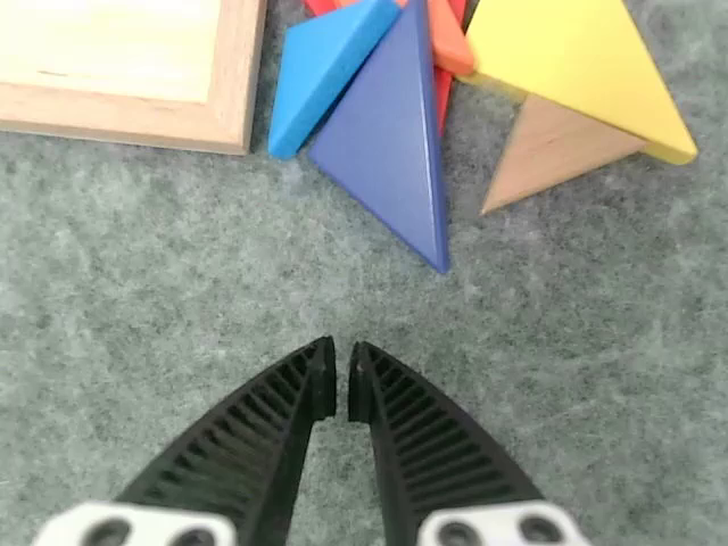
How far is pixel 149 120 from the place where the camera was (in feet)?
0.432

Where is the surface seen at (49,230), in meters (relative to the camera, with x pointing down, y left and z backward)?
(-0.011, 0.086, -0.137)

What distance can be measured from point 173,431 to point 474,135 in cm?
11.3

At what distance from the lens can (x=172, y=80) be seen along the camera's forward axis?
14.0cm

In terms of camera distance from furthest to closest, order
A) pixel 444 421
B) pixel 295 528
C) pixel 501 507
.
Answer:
pixel 295 528 → pixel 444 421 → pixel 501 507

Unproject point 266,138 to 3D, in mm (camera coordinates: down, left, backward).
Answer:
(-37, 30, -141)

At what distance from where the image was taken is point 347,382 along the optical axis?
0.137 metres

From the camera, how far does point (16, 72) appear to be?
13.5 cm

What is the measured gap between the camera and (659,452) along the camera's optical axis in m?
0.138

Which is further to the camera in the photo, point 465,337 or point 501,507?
point 465,337

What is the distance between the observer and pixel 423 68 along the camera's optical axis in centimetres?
12.2

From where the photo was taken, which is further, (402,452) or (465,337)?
(465,337)

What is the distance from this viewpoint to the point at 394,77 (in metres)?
0.125

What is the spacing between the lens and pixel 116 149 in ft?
0.457

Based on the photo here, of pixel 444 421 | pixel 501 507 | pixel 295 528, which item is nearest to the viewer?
pixel 501 507

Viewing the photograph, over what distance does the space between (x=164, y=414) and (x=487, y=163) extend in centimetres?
10.9

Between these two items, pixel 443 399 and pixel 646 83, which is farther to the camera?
pixel 646 83

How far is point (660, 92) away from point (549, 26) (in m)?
0.034

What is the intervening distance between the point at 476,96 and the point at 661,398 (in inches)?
3.83

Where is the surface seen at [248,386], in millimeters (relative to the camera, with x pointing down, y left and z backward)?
(23, 25, -103)

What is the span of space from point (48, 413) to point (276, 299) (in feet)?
0.212

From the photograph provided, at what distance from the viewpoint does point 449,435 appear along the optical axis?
9.6 centimetres

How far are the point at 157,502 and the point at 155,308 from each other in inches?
2.69
